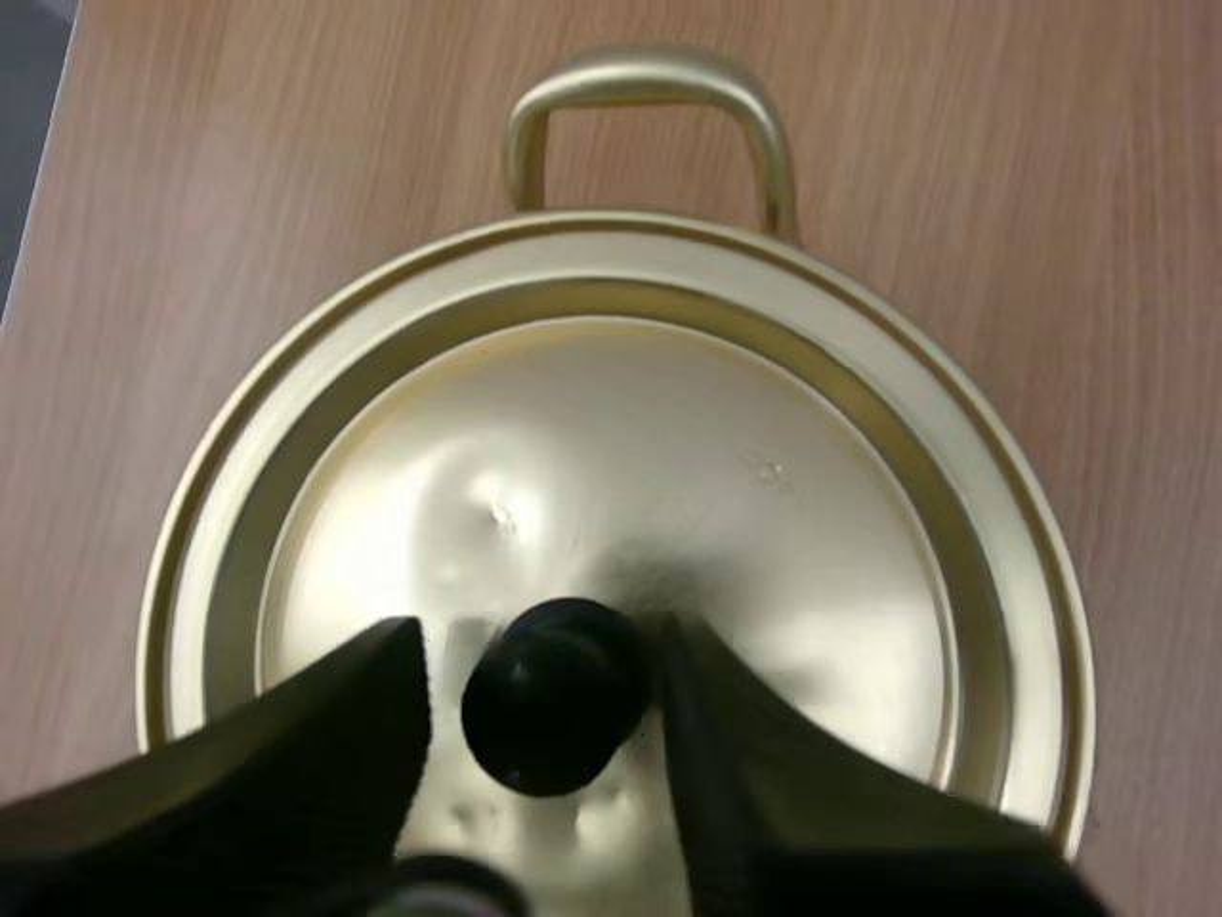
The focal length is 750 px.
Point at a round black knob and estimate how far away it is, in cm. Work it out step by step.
Location: (558, 692)
Endpoints: (493, 775), (619, 614)
Size in pixels = sqrt((619 - 493)^2 + (775 - 614)^2) = 204 px
Real size: about 3.2 cm
Distance from the camera = focal length * real size / size in pixels = 750 * 3.2 / 204 = 11.8 cm
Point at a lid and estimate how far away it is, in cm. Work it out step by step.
Location: (638, 411)
Endpoints: (156, 558), (1001, 425)
Size in pixels = sqrt((1001 - 156)^2 + (558 - 425)^2) = 855 px
Real size: about 16.1 cm
Distance from the camera = focal length * real size / size in pixels = 750 * 16.1 / 855 = 14.1 cm
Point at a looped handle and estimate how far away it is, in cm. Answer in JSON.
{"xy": [608, 77], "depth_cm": 12.2}
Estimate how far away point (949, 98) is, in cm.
20.2
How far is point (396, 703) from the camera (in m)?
0.110
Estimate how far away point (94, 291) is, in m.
0.241
